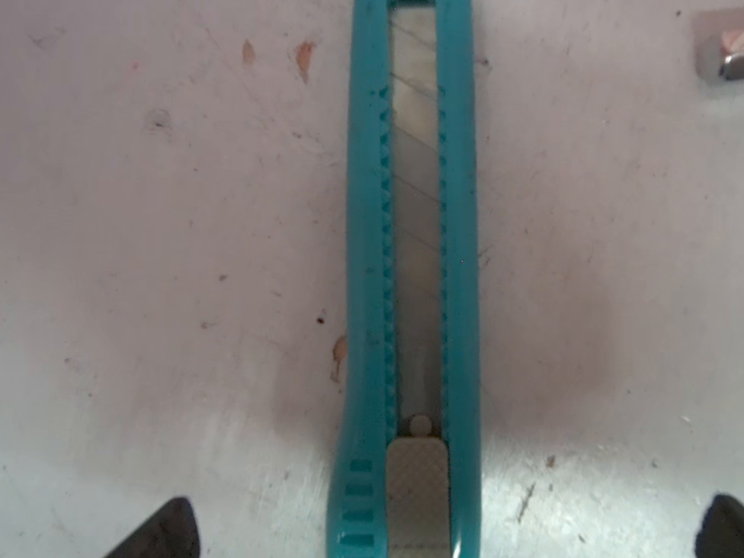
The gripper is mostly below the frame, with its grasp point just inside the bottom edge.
If I wanted my jaws lined up with the teal utility knife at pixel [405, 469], how far would I slide sideways? left: 0.3 in
how far ahead of the gripper tips is the teal utility knife along its axis 0.6 in
